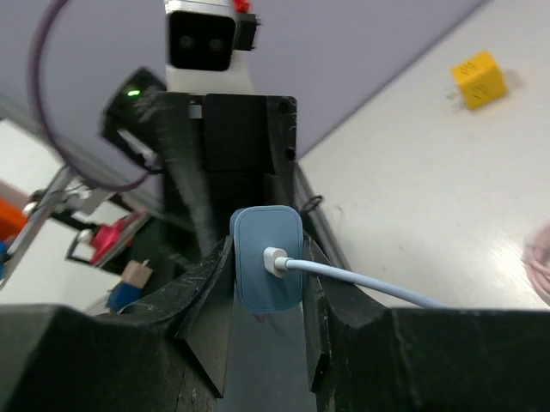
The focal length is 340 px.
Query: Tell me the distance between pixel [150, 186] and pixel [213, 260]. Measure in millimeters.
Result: 781 mm
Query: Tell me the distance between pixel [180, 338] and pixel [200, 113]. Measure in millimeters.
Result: 174 mm
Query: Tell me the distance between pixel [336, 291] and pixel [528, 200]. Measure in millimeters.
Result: 437 mm
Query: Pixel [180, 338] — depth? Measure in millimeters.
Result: 73 mm
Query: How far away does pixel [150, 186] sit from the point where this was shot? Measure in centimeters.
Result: 83.2 cm
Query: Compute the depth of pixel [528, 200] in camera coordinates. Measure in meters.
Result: 0.413 m
